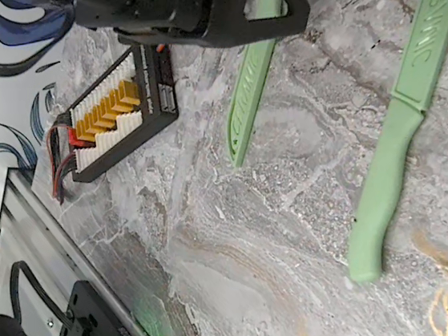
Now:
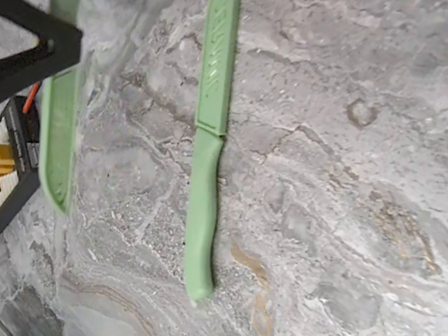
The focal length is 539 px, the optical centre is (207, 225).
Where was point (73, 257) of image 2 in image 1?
[194, 211]
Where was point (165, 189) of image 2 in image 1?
[330, 158]
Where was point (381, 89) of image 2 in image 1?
out of view
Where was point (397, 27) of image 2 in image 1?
out of view
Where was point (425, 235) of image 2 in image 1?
out of view
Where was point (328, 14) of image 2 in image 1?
out of view
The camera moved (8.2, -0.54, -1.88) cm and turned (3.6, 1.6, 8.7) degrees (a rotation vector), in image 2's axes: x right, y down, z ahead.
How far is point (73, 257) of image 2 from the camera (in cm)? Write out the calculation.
Same point in image 1: (194, 211)
Lens distortion: small
Corrected for the turn = (194, 211) rotated by (-3.6, -1.6, -8.7) degrees = (180, 248)
Shift in x = 180 - 73 = 107 px
Pixels from centre = 180 - 207 = -27 px
Depth = (focal length * move right - pixels from centre * move ahead) / shift = (539 * 8.2 - (-27) * (-1.88)) / 107 = (4419.8 - 50.76) / 107 = 4369.04 / 107 = 40.8 cm
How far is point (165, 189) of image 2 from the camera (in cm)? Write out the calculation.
Same point in image 1: (330, 158)
Lens distortion: small
Corrected for the turn = (330, 158) rotated by (-3.6, -1.6, -8.7) degrees = (305, 176)
Shift in x = 305 - 165 = 140 px
Pixels from centre = 305 - 207 = 98 px
Depth = (focal length * move right - pixels from centre * move ahead) / shift = (539 * 8.2 - 98 * (-1.88)) / 140 = (4419.8 - (-184.24)) / 140 = 4604.04 / 140 = 32.9 cm
